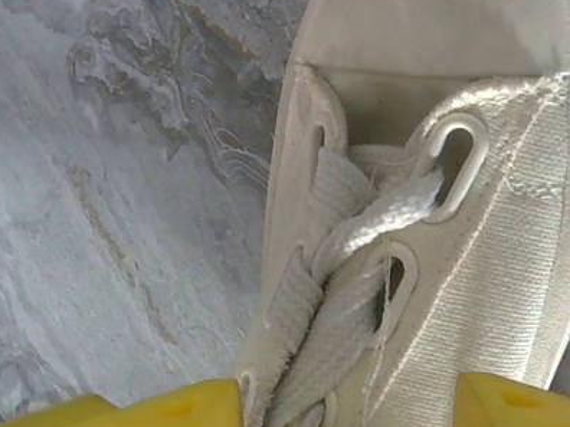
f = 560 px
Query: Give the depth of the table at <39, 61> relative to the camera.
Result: 33.3cm
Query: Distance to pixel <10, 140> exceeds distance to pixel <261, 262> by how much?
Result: 13.8cm
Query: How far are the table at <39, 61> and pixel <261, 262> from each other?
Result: 19.7cm
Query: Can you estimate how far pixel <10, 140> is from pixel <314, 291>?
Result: 31.1cm
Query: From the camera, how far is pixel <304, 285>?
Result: 12.4cm
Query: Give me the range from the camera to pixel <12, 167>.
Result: 37.4cm
